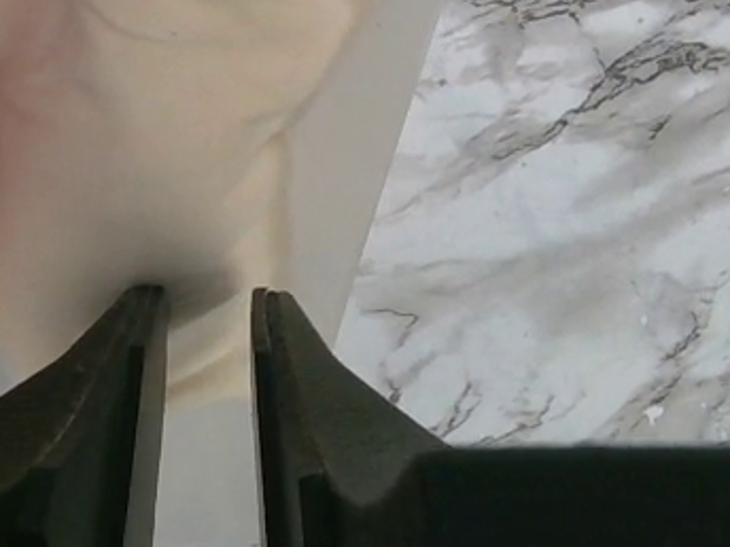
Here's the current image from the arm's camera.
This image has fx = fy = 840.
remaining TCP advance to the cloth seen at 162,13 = 20 mm
